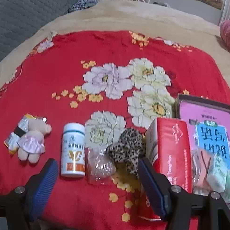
Is the red carton at (171, 153) or is the white pill bottle at (73, 150) the farther one from the camera?
Answer:
The white pill bottle
Is point (99, 59) or is the leopard-print scrunchie at (127, 147) the farther one from the camera?
Answer:
Point (99, 59)
Is the pink dress at (33, 143) or is point (163, 183) the farther one from the camera?
Answer:
The pink dress at (33, 143)
Is point (22, 39) or is point (80, 53) the farther one from the camera?
Answer:
Point (22, 39)
Is point (214, 100) or is point (91, 74) the farther one from the camera?
Answer:
Point (91, 74)
Give me the depth of point (46, 129). Use mm.
Answer:
Roughly 304 mm
What's the length of the vector from the pink dress at (33, 143) to the leopard-print scrunchie at (127, 147) (mm)?
Answer:
Roughly 197 mm
